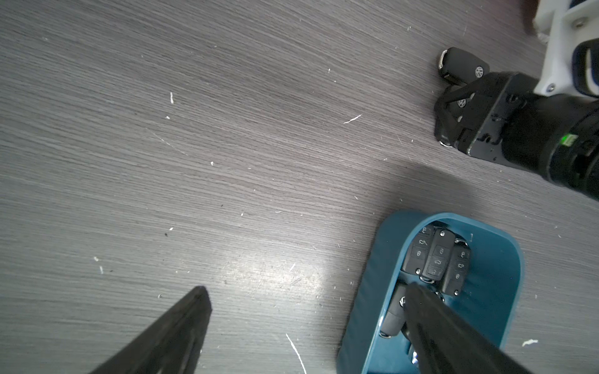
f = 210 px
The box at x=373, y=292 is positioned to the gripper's right.
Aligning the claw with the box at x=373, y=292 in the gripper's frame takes 72 mm right and 106 mm down.
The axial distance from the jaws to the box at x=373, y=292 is 83 mm.
